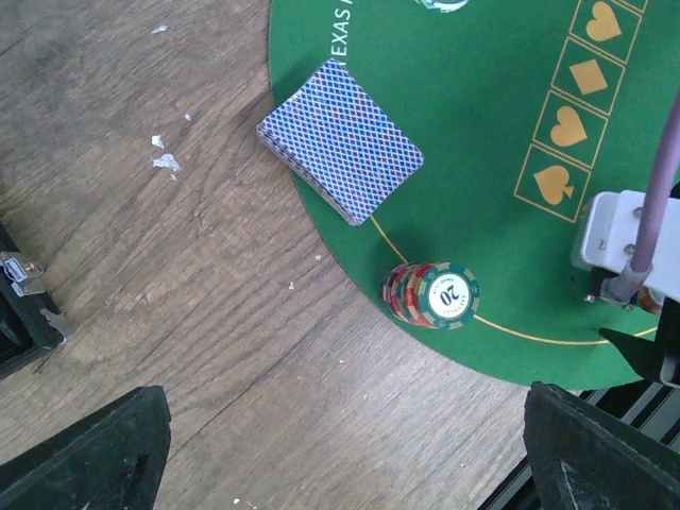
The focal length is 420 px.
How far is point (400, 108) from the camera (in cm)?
29.4
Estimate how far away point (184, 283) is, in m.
0.269
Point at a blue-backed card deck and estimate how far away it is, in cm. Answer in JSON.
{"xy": [332, 133], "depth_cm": 25.5}
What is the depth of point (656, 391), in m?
0.332
